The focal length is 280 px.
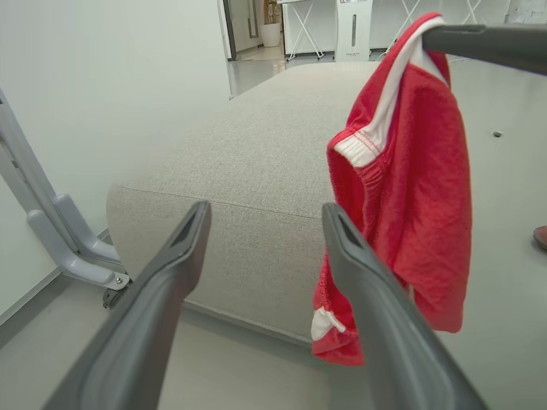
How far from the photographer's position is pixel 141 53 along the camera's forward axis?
797 mm

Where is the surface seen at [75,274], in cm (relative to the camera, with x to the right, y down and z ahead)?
(-46.3, 16.3, 62.5)

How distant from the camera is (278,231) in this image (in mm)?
356

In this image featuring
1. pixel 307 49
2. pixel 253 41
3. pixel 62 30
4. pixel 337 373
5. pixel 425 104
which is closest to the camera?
pixel 425 104

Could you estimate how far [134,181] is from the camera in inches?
17.69

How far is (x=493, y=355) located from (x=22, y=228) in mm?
955

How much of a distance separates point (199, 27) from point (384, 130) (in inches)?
45.28

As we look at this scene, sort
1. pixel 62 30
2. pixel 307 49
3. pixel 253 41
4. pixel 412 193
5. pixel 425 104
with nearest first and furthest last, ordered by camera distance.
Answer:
pixel 425 104 < pixel 412 193 < pixel 62 30 < pixel 307 49 < pixel 253 41

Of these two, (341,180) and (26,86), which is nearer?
(341,180)

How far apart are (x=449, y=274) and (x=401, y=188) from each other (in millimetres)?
71

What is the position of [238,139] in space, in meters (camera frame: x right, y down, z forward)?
(-0.061, -0.114, 0.480)

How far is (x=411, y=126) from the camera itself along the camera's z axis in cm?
16.1

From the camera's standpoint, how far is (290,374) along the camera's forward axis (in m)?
0.50

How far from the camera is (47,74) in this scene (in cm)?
56.2

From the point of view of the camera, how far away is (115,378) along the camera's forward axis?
0.166 feet

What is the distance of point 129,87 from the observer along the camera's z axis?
772 mm

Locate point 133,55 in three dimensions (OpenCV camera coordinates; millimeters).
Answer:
(-408, -439, 774)

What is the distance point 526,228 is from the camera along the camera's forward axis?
76.1cm

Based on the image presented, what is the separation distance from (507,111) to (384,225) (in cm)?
181.5

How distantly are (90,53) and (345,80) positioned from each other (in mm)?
673

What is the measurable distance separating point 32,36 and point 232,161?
53.1cm

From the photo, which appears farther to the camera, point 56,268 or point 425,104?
point 56,268

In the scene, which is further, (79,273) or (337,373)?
(79,273)
